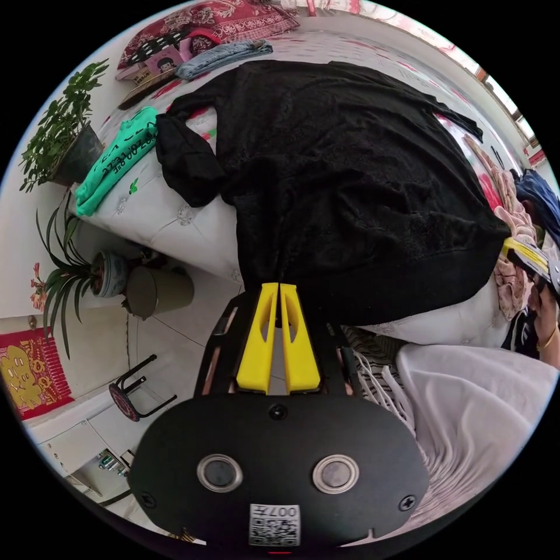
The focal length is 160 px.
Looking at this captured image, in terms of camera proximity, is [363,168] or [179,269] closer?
[363,168]

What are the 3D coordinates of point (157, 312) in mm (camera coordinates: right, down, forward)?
(-740, 168, 790)

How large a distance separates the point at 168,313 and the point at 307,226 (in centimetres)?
140.4

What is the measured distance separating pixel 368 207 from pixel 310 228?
0.282ft

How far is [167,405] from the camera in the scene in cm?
108.3

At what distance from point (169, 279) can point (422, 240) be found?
1.136 m

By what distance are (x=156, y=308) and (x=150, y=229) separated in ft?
2.520

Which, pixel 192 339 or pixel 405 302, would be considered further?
pixel 192 339

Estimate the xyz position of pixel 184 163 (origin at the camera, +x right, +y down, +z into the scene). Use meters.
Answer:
(-0.134, -0.164, 0.162)

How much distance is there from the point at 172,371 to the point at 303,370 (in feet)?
5.414

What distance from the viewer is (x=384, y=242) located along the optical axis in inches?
6.68

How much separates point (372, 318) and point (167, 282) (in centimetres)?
104.0

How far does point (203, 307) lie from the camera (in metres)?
1.114

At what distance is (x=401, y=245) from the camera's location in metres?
0.168

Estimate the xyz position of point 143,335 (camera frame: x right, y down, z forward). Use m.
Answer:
(-1.331, 0.488, 1.175)

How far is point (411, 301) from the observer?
17.1 centimetres

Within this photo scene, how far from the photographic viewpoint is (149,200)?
20.9 centimetres

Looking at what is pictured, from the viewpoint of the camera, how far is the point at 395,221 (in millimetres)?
173

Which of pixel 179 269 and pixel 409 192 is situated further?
pixel 179 269

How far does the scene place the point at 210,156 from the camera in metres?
0.180

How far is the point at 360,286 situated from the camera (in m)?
0.176
